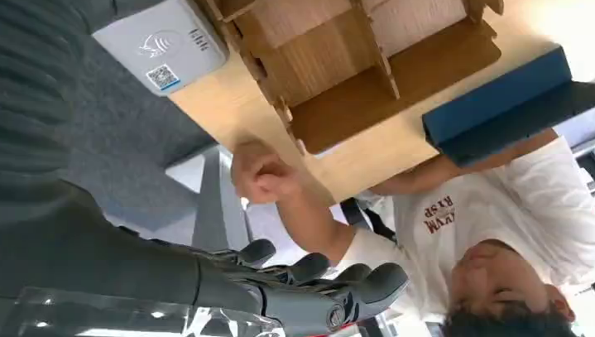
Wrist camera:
Range to the spot at (415, 10)?
a. 19 cm b. 32 cm c. 54 cm
b
Camera-to-spot at (431, 7) range?
a. 15 cm b. 32 cm c. 67 cm
b
Find the distance between the spot at (517, 43) and the camera.
a. 52 cm b. 32 cm
a
